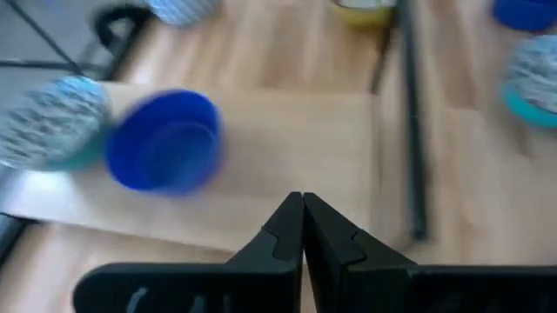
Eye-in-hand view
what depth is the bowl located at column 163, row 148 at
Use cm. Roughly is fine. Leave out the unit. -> 32
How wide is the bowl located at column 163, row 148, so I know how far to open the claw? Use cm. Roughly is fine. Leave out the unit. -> 11
